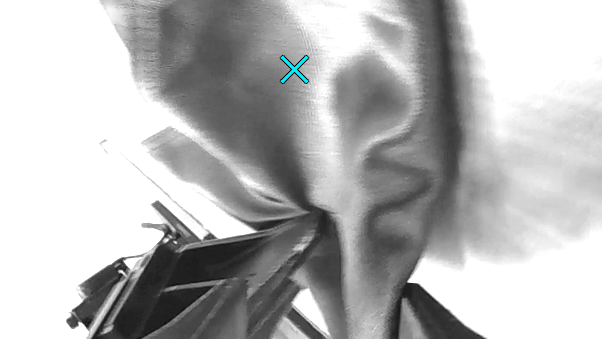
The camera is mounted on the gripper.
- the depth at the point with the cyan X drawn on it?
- 15.7 centimetres
